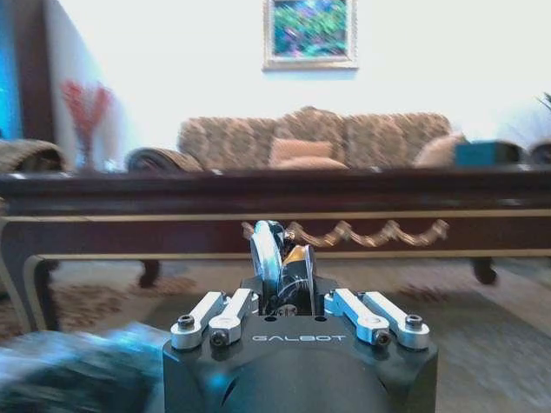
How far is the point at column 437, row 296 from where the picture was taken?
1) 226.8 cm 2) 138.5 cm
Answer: 2
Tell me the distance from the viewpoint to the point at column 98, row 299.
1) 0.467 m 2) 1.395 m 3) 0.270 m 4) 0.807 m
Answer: 2
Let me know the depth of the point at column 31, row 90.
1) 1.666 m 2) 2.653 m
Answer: 2
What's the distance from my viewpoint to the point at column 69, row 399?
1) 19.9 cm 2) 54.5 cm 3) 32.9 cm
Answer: 3
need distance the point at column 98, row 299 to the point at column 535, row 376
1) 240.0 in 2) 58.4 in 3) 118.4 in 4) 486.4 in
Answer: 2
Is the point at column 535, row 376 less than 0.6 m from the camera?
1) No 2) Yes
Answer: 1
